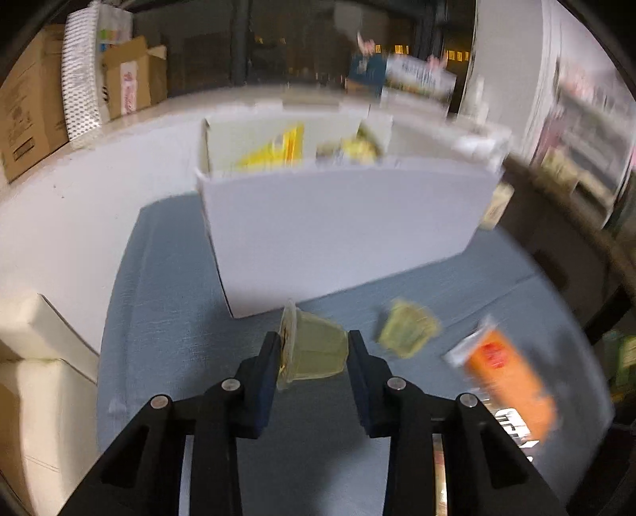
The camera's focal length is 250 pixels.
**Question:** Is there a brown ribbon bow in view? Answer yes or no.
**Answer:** no

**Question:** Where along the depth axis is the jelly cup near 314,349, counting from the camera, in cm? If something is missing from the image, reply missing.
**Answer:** 10.9 centimeters

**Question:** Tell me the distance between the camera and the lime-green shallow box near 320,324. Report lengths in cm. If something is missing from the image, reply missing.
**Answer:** missing

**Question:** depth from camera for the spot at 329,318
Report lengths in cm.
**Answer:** 19.3 centimeters

